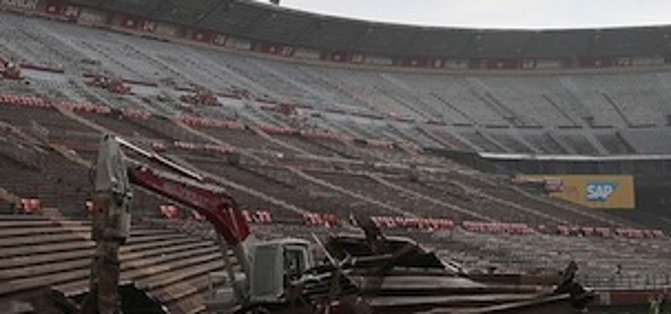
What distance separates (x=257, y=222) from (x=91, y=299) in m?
20.5

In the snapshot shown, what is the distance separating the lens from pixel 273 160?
5701 cm

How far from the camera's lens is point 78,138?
49.4 m

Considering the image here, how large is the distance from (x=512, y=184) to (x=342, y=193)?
17108 millimetres

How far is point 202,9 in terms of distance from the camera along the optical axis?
243 ft

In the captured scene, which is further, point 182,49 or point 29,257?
point 182,49

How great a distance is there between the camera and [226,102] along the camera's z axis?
6536 cm

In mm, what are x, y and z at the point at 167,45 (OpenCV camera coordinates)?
(-9366, -6227, 72200)

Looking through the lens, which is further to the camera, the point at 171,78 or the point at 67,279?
the point at 171,78

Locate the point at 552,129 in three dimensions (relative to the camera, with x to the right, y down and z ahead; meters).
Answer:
(12.88, -1.69, 79.65)

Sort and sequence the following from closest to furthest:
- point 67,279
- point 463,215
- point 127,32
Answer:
1. point 67,279
2. point 463,215
3. point 127,32

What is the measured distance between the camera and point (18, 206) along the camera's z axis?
3622 cm

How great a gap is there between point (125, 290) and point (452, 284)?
9295 millimetres

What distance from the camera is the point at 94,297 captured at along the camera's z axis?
82.6ft

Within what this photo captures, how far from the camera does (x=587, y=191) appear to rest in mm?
73317

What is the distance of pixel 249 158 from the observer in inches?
2188

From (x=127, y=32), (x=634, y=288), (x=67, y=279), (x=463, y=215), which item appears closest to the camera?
(x=67, y=279)

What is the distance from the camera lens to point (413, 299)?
23.9 meters

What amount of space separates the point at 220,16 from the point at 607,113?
80.6 feet

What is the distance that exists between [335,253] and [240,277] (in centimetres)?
276

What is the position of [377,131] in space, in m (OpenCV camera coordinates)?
(2.26, -1.39, 71.42)

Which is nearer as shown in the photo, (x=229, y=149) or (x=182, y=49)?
(x=229, y=149)

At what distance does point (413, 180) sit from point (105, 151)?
38.6 m
